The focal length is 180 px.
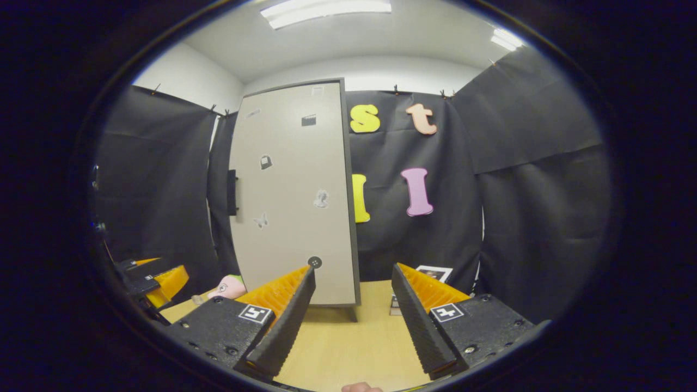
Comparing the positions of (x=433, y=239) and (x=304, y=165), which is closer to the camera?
(x=304, y=165)

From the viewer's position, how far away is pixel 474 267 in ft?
2.916

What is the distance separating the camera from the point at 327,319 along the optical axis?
0.527 meters

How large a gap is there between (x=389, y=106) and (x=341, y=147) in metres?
0.925

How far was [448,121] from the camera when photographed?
987 mm

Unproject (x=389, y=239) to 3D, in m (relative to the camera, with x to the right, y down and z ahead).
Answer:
(0.234, 0.269, 1.002)

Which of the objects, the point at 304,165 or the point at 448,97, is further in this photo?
the point at 448,97

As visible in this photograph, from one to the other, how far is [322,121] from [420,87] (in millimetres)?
1203

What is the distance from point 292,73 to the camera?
3.927 feet

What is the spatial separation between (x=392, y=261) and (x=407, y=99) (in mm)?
1319

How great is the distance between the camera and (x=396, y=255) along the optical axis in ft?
3.278

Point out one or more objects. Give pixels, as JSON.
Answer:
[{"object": "cabinet", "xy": [294, 191]}]

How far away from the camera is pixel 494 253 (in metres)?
0.734

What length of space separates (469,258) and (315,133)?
3.934 ft

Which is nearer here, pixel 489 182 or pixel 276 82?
pixel 489 182

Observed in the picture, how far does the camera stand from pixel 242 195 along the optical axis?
420mm

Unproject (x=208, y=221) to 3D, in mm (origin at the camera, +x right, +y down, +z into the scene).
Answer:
(-866, 148, 798)

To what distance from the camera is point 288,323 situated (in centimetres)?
7.0
